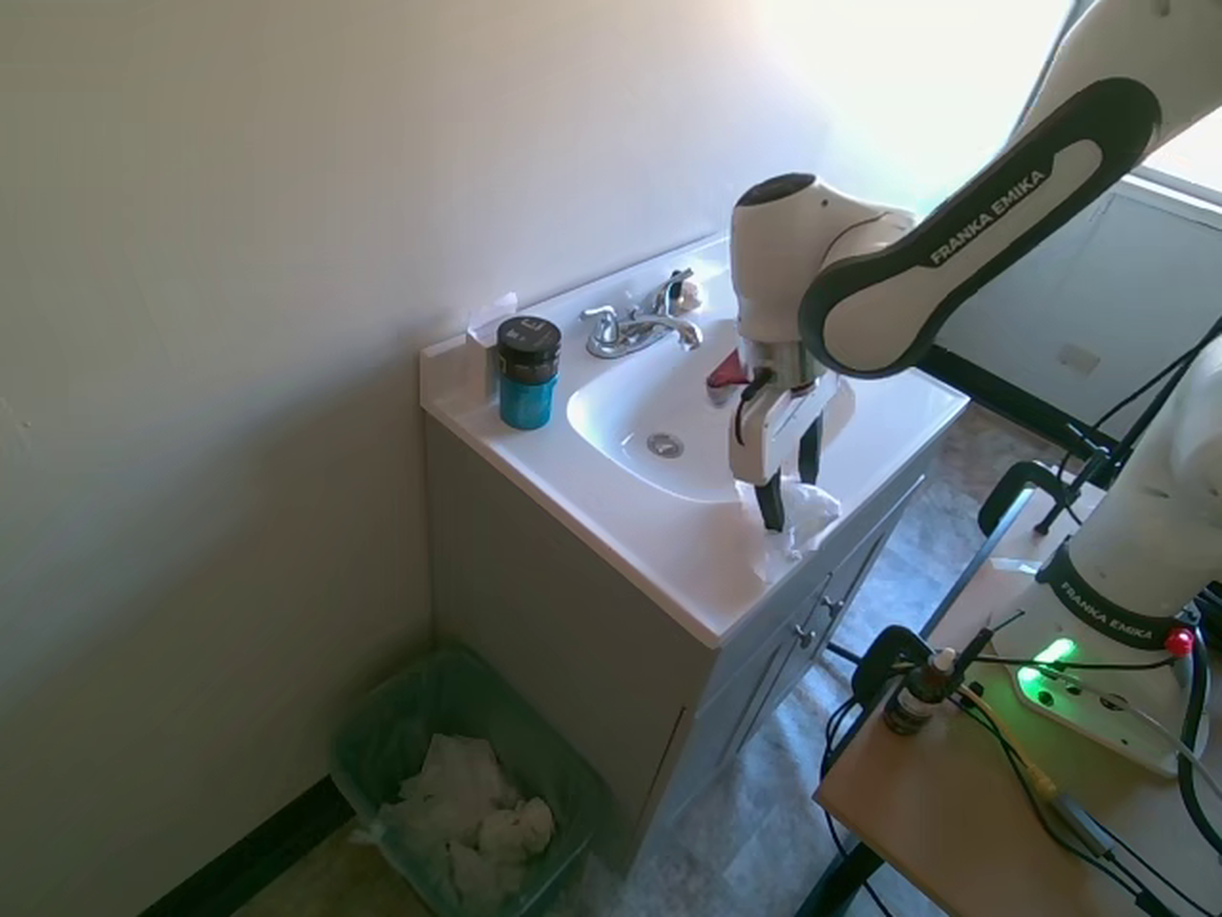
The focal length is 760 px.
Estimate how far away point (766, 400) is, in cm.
69.8
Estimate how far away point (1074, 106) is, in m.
0.465
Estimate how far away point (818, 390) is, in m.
0.774
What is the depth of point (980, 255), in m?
0.514
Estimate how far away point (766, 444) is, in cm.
69.6
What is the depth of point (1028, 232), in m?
0.499
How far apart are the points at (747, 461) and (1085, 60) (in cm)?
37.9
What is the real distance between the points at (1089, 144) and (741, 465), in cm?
35.6
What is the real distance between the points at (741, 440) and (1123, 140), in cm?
34.7
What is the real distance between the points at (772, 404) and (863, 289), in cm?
16.9
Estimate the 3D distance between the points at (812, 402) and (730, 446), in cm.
12.2
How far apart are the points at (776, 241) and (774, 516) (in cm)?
29.1
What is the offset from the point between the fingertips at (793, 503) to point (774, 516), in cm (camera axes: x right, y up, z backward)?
-3.1, -1.1, 4.5
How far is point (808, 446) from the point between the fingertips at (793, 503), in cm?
6.5
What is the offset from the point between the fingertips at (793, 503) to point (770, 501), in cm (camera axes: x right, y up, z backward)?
-3.8, 0.6, 6.0
